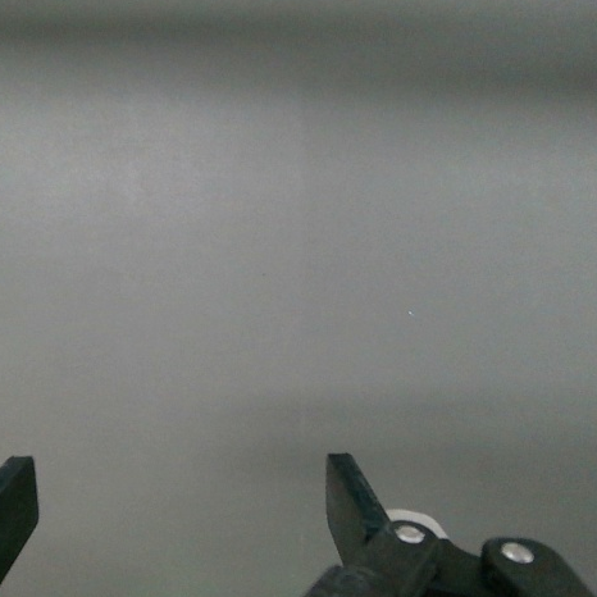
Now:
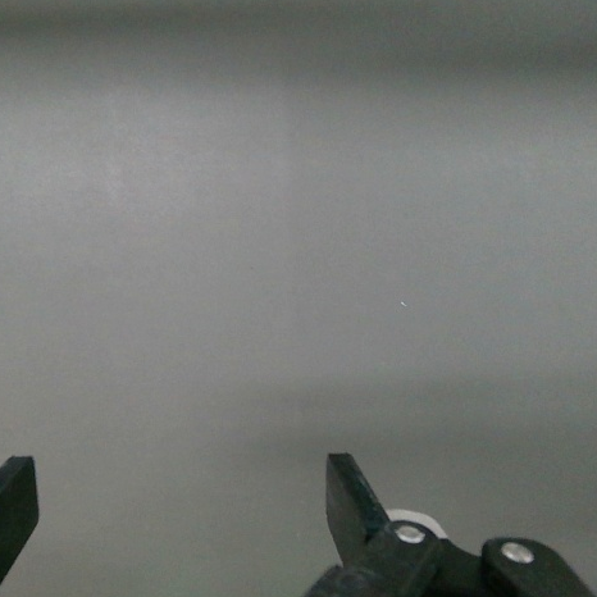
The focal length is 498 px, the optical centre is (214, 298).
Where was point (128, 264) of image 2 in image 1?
[143, 266]
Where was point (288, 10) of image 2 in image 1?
[307, 26]
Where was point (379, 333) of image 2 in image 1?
[386, 341]
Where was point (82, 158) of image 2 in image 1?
[102, 161]
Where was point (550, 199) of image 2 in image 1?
[554, 216]
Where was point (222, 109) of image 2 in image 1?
[240, 118]
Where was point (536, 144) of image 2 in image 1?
[542, 162]
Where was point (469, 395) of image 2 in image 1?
[472, 404]
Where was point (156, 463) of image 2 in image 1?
[164, 462]
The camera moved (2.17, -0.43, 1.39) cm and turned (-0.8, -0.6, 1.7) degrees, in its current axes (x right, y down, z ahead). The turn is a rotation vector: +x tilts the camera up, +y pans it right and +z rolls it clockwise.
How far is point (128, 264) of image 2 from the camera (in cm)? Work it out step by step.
Match in image 1: (143, 266)
Lens distortion: small
Corrected for the turn = (143, 266) rotated by (0.8, 0.6, -1.7) degrees = (147, 261)
Shift in x = 147 - 128 = 19 px
Pixels from centre = 147 - 214 = -67 px
Depth = (focal length * move right - pixels from centre * move ahead) / shift = (498 * 2.17 - (-67) * 1.39) / 19 = (1080.66 - (-93.13)) / 19 = 1173.79 / 19 = 61.8 cm
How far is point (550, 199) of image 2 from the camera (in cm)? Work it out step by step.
Match in image 1: (554, 216)
Lens distortion: small
Corrected for the turn = (554, 216) rotated by (0.8, 0.6, -1.7) degrees = (560, 198)
Shift in x = 560 - 550 = 10 px
Pixels from centre = 560 - 214 = 346 px
Depth = (focal length * move right - pixels from centre * move ahead) / shift = (498 * 2.17 - 346 * 1.39) / 10 = (1080.66 - 480.94) / 10 = 599.72 / 10 = 60.0 cm
